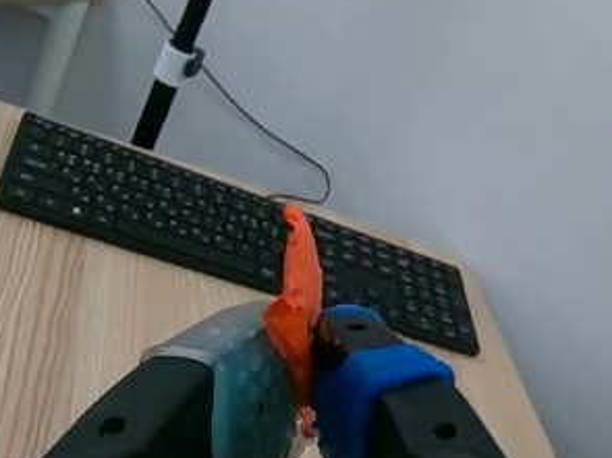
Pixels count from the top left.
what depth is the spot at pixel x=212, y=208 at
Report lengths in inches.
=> 27
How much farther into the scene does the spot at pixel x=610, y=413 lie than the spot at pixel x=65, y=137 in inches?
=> 5
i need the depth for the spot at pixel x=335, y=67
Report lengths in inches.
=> 34
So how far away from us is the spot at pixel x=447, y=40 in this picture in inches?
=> 32
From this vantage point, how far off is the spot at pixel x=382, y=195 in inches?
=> 35
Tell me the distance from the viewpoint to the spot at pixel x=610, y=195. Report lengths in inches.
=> 30
